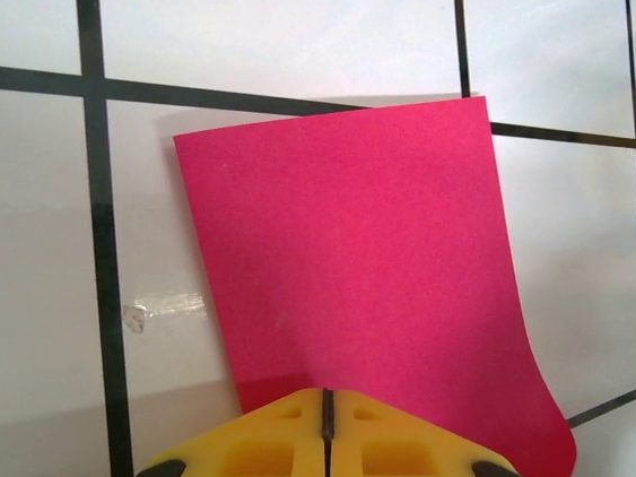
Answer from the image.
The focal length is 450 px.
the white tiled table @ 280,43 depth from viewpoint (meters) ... 0.104
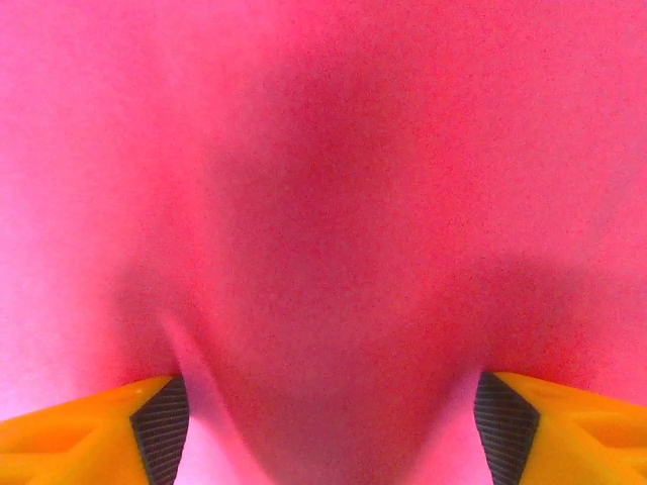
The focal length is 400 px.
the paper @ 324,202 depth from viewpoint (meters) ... 0.074
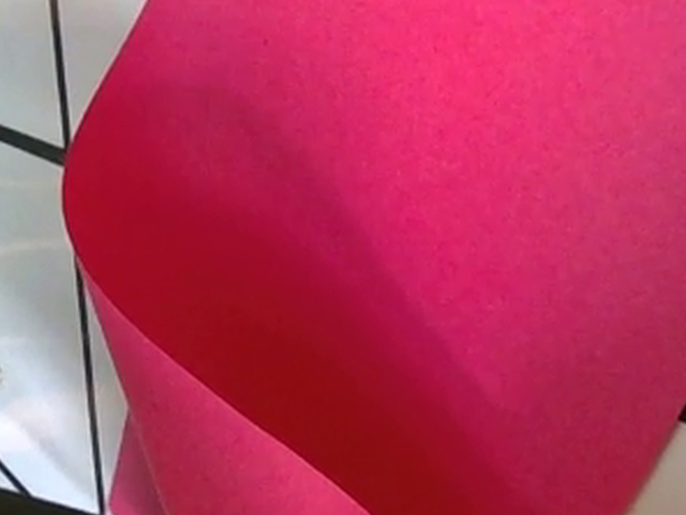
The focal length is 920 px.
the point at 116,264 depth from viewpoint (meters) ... 0.142
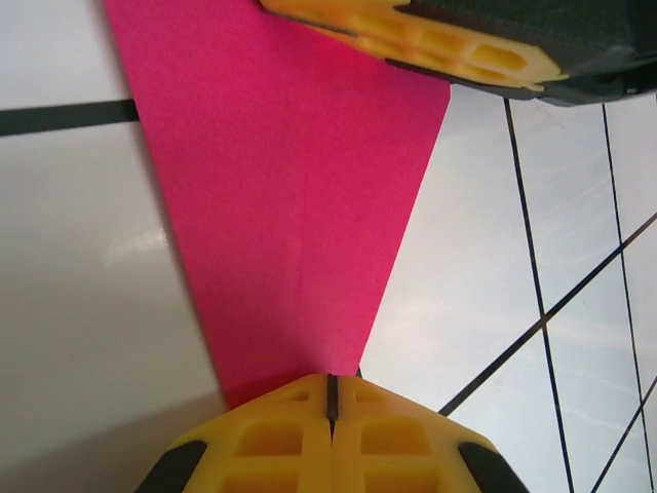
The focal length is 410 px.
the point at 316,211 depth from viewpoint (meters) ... 0.096
